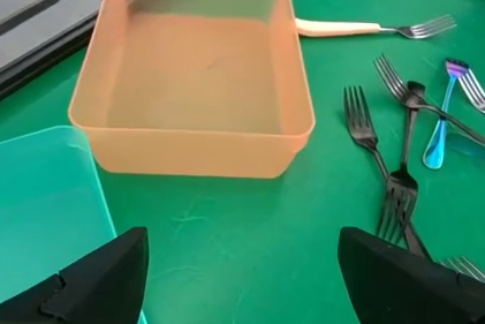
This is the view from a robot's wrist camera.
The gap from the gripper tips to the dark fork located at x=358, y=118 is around 30.6 centimetres.
